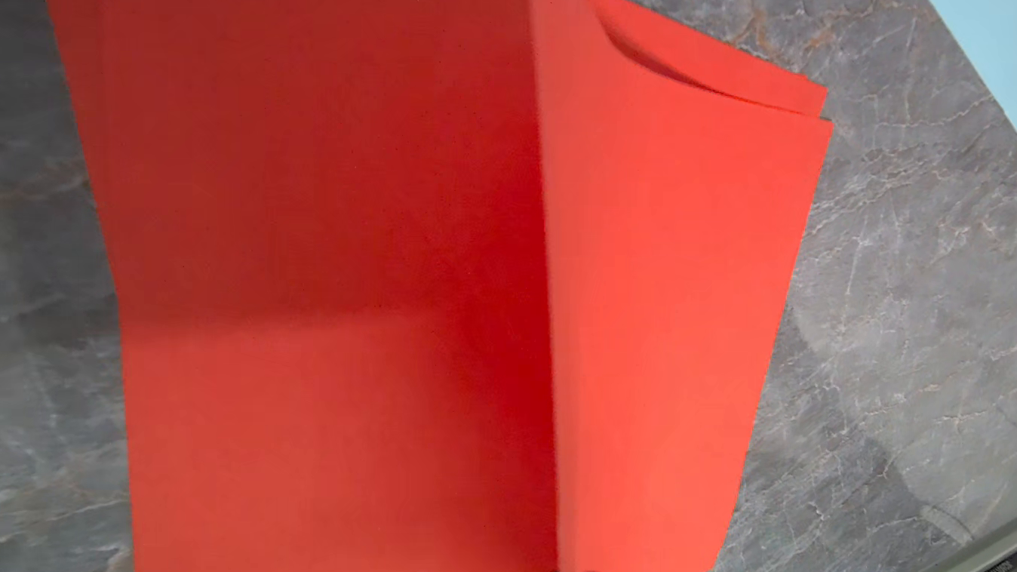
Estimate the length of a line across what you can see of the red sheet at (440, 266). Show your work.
True size ≈ 20.4 cm
Edge pixels: (120, 311), (804, 217)
Apparent size = √((804 - 120)² + (311 - 217)²) = 690 px
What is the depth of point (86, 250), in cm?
9.9
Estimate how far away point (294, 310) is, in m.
0.120
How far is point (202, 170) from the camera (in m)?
0.104
